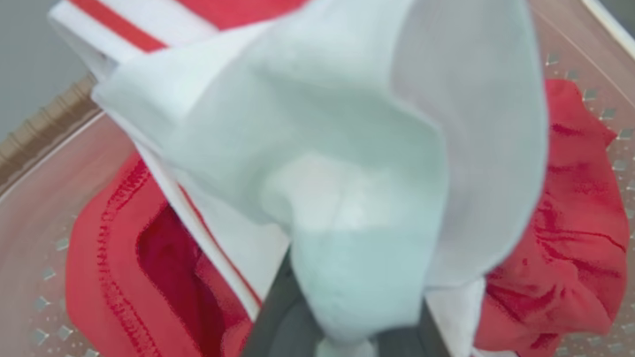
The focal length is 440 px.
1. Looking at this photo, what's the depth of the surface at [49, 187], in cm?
I'd estimate 16.0 cm.
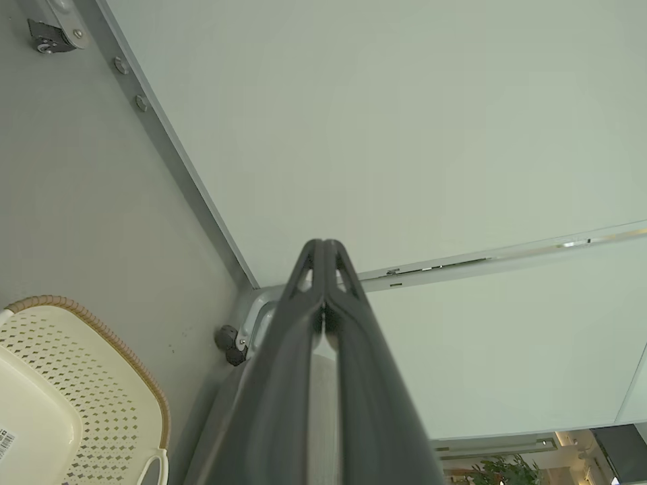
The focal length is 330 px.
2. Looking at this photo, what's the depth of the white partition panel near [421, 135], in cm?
I'd estimate 69.6 cm.
